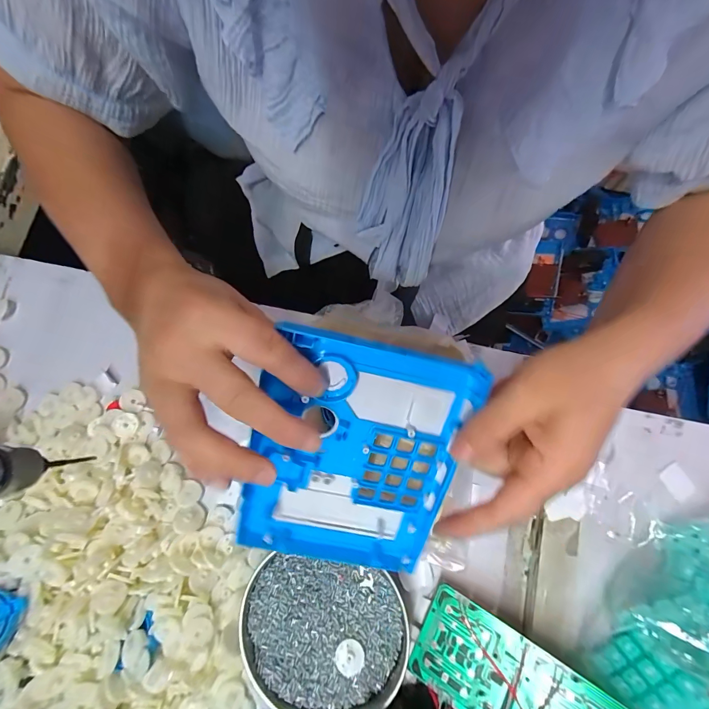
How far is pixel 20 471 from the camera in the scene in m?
0.17

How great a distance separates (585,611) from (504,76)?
387mm

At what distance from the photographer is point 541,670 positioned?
0.828 feet

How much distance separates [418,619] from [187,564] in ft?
0.67

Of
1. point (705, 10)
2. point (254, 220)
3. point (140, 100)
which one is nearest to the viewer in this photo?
point (705, 10)

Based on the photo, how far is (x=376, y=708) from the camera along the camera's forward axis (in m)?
0.27

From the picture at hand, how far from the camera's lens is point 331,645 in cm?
28.8

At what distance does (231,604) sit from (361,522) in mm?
151

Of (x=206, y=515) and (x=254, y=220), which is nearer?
(x=206, y=515)

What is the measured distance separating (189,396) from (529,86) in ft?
0.77

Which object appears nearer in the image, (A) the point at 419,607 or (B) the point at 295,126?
(B) the point at 295,126

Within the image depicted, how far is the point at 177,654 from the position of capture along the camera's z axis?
0.28 meters

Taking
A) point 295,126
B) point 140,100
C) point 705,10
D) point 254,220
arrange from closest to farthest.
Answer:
1. point 705,10
2. point 295,126
3. point 140,100
4. point 254,220

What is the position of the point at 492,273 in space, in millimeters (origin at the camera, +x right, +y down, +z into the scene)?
(155, -91, 386)

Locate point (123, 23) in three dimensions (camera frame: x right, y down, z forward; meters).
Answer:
(-0.139, -0.198, 0.206)

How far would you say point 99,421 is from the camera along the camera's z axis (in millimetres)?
328

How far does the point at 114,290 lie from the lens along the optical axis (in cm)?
22.7

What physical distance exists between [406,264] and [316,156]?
4.03 inches

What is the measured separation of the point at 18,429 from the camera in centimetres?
34.1

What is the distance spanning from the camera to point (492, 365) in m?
0.35

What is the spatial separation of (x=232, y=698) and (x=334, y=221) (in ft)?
1.33

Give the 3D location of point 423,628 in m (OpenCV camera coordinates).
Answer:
(0.057, 0.228, 0.286)

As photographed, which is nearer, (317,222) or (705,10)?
(705,10)
